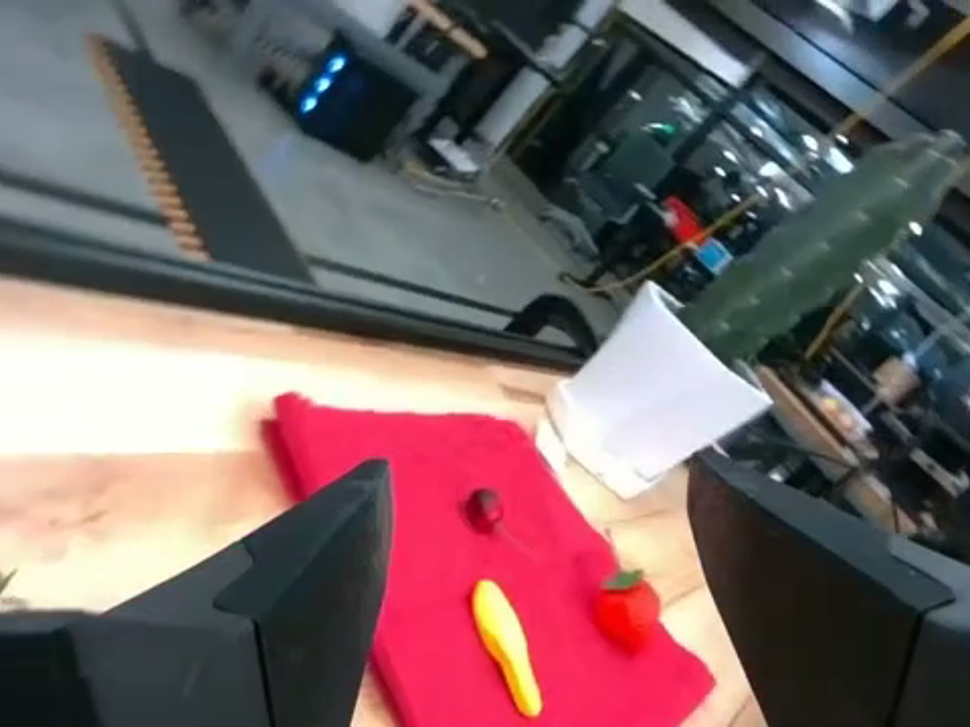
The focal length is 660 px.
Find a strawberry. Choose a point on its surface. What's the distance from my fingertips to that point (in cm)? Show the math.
Where the fingertips would meet: at (538, 484), depth: about 11.0 cm
Strawberry: at (627, 602), depth: about 38.4 cm
Ahead = object depth - fingertip depth = 38.4 - 11.0 = 27.4 cm
Right of the fingertips: about 7.8 cm
Down from the fingertips: about 11.8 cm
Total distance = sqrt(ahead^2 + right^2 + down^2) = sqrt(27.4^2 + 7.8^2 + 11.8^2) = 30.8 cm
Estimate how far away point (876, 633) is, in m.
0.062
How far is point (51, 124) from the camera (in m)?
1.831
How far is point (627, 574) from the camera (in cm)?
40.2
